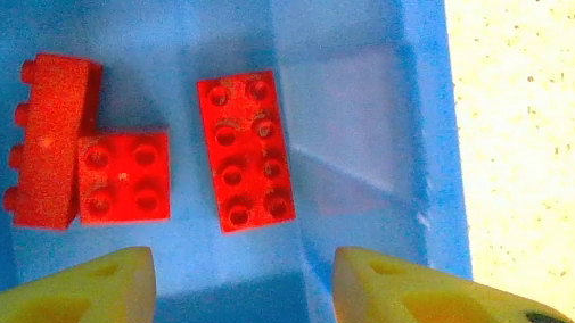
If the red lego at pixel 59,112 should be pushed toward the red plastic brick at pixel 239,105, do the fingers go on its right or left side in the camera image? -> Left.
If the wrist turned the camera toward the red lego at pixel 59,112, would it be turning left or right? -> Left.
